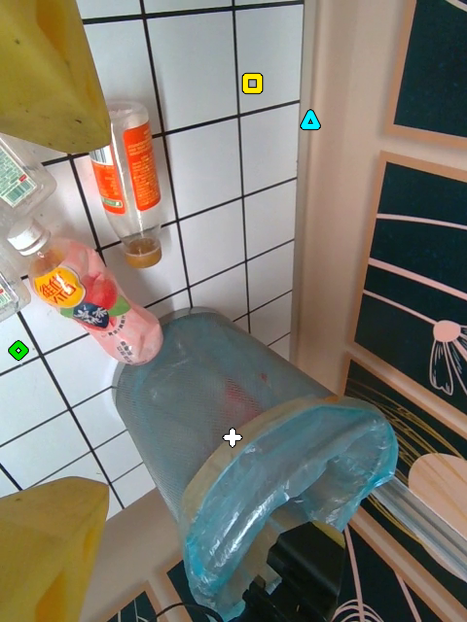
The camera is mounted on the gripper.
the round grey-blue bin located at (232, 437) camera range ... 356 millimeters.
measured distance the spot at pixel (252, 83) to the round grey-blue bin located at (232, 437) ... 387 millimeters.
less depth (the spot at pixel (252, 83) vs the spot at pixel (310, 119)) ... The spot at pixel (252, 83).
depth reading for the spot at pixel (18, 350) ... 421 millimeters.
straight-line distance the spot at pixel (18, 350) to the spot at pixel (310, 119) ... 473 millimeters.
